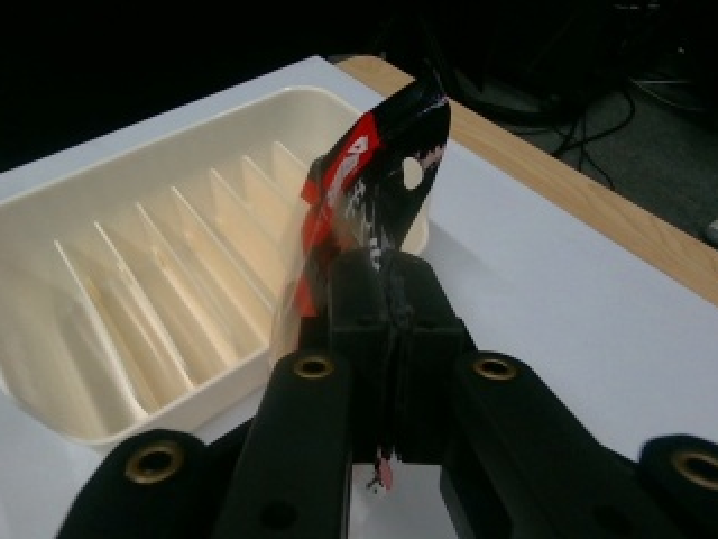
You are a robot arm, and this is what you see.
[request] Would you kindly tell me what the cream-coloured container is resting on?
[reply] It is resting on the pale tabletop.
[request] How far away does the spot at pixel (499, 192) sit from the point where this was shot? Reply in plain English.
[reply] The scene depth at the spot at pixel (499, 192) is 40.8 cm.
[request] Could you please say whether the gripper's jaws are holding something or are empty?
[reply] The jaws are closed around a shiny packet.
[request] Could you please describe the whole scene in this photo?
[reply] A black gripper is holding a shiny packet with black, red and clear areas above a pale table with a wooden edge. Nearby is a cream-coloured container with a row of thin dividers. The background is dark, with some cables visible near the floor on the right.
[request] Taking depth into account, what's the distance between the packet near (369, 192) and the tray near (32, 236)? Reply in plain English.
[reply] Taking depth into account, the packet near (369, 192) and the tray near (32, 236) are 24.6 cm apart.
[request] Please tell me whether the spot at pixel (463, 385) or the packet near (369, 192) is farther from the camera. Reply in plain English.
[reply] Comparing how far the spot at pixel (463, 385) and the packet near (369, 192) are from the camera, the farther is the packet near (369, 192).
[request] How much farther from the viewer is the spot at pixel (627, 268) than the tray near (32, 236)? Reply in plain English.
[reply] The difference in camera distance, the spot at pixel (627, 268) minus the tray near (32, 236), is 9.0 cm.
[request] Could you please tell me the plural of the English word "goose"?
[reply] Geese
